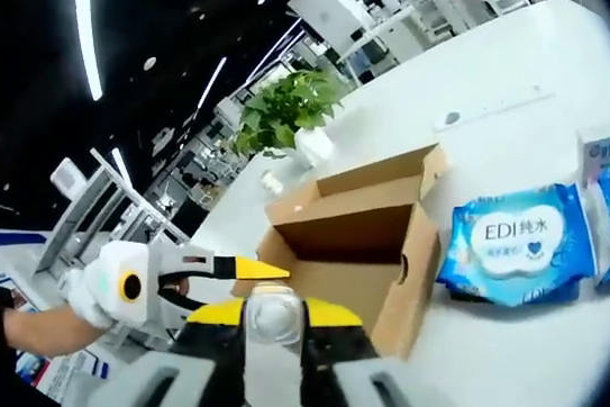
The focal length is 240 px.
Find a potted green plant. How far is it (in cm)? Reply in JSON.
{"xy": [292, 103], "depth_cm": 65.5}
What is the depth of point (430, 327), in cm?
17.6
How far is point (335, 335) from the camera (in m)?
0.074
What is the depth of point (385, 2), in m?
3.420
